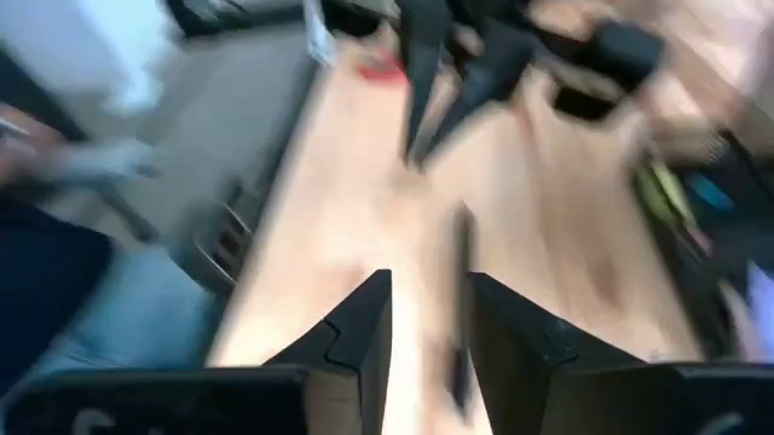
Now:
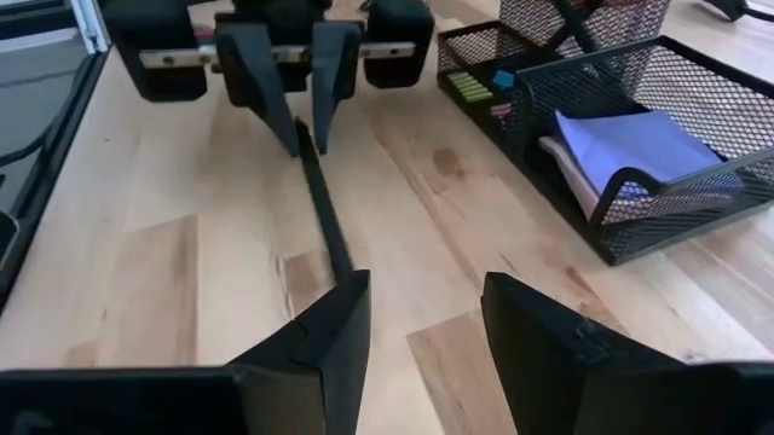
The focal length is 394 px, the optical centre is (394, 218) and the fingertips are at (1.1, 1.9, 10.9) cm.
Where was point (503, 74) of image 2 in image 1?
[711, 187]
